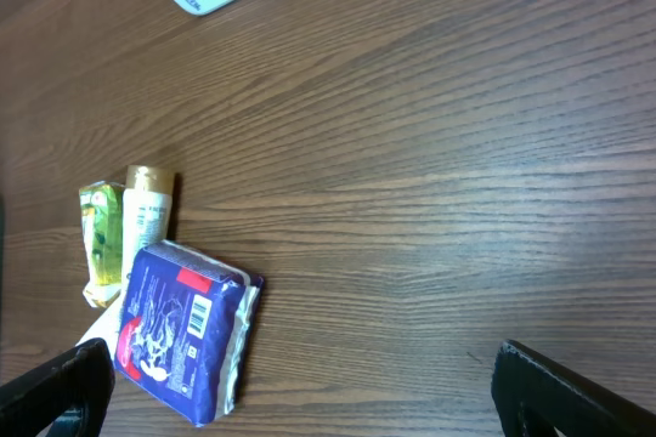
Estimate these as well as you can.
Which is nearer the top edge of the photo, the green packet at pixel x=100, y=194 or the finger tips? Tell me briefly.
The green packet at pixel x=100, y=194 is nearer the top of the photo than the finger tips.
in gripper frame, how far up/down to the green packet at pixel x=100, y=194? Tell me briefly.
Move the gripper 8.3 centimetres down.
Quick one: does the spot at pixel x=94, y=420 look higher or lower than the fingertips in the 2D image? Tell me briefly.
The spot at pixel x=94, y=420 is lower in the 2D image.
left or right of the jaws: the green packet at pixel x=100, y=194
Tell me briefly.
Should be left.
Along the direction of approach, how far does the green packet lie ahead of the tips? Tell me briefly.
It's 32.2 centimetres.
